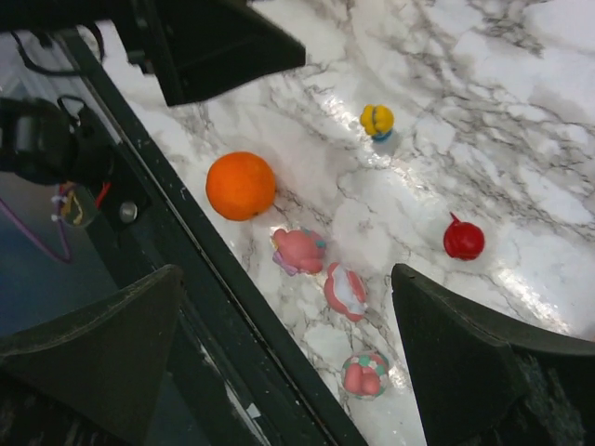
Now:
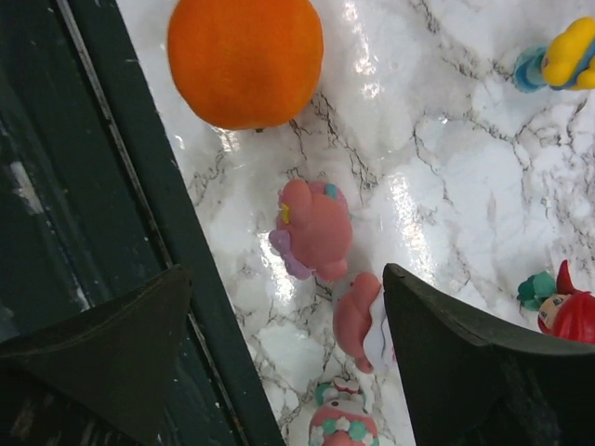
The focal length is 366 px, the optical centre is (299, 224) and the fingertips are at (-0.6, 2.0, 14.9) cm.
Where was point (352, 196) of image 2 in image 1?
[322, 232]
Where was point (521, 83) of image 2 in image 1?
[376, 140]
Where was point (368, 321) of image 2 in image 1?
[333, 281]
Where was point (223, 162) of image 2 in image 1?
[253, 243]
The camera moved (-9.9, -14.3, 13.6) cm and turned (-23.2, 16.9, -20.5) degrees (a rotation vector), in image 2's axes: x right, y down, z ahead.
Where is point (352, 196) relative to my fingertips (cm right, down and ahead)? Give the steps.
Same point in image 1: (322, 232)
Lens distortion: small
Without the rotation = (322, 232) rotated by (23.2, -16.9, 20.5) degrees = (235, 65)
Parallax in y = 65 − 196 = -131 px
Pixels from centre = 65 − 224 = -159 px
Depth = (focal length × move down − pixels from centre × move ahead) ÷ parallax = (366 × (-14.3) − (-159) × 13.6) ÷ (-131) = (-5233.8 − (-2162.4)) ÷ (-131) = -3071.4 ÷ (-131) = 23.4 cm
Right of the camera = (x − centre x) × depth ÷ focal length = (352 − 299) × 23.4 ÷ 366 = 3.4 cm
Down from the camera = (y − centre y) × depth ÷ focal length = (196 − 224) × 23.4 ÷ 366 = -1.8 cm
Offset = (right, down, depth) − fingertips = (3.4, -1.8, 23.4) − (-0.6, 2.0, 14.9) = (4.0, -3.8, 8.5) cm
Is that point where the fingertips would close? no
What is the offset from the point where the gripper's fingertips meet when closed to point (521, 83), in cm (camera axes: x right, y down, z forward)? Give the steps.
Same point in image 1: (376, 140)
Lens distortion: small
Without the rotation = (376, 140) rotated by (23.2, -16.9, 20.5) degrees = (329, -14)
Parallax in x = 329 − 521 = -192 px
Pixels from centre = 329 − 299 = 30 px
Depth = (focal length × move right − pixels from centre × move ahead) ÷ parallax = (366 × (-9.9) − 30 × 13.6) ÷ (-192) = (-3623.4 − 408) ÷ (-192) = -4031.4 ÷ (-192) = 21.0 cm
Right of the camera ≈ 12.9 cm
Down from the camera ≈ -8.3 cm
Offset = (right, down, depth) − fingertips = (12.9, -8.3, 21.0) − (-0.6, 2.0, 14.9) = (13.5, -10.3, 6.1) cm
Is that point where the fingertips would close? no
